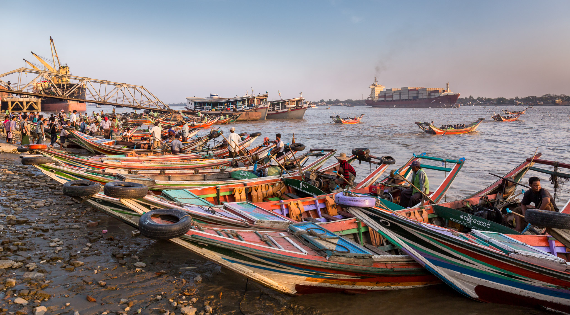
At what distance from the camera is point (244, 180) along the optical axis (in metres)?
7.88

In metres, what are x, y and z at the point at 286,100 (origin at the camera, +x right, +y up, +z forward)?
(0.20, 8.87, 50.03)

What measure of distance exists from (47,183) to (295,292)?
31.1 ft

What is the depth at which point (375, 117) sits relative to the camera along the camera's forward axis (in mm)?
70312

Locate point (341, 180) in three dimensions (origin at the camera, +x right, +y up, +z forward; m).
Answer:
(1.47, -0.59, 8.33)

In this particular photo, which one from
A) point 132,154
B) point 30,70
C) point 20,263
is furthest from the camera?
point 30,70

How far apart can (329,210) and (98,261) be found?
14.2 ft

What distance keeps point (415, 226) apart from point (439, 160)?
12.6 feet

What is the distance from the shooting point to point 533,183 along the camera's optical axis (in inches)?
224

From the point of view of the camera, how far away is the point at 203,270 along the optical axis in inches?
208

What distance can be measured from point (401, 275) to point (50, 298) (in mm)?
4791

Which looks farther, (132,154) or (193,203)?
(132,154)

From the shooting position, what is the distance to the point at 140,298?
4.27 metres

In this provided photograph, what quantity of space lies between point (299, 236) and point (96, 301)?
283 cm

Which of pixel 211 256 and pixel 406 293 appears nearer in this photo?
pixel 211 256

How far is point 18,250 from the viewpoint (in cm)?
525

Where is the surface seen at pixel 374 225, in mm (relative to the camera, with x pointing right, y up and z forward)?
(1436, -1100, 5145)

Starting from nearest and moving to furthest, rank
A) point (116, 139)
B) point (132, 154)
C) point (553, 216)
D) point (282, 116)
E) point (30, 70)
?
1. point (553, 216)
2. point (132, 154)
3. point (116, 139)
4. point (30, 70)
5. point (282, 116)

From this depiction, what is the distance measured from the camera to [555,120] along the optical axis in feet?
167

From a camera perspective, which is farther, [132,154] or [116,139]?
[116,139]

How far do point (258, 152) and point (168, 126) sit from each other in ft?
60.2

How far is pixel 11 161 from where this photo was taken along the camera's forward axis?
13164 mm

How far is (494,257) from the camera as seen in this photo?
171 inches
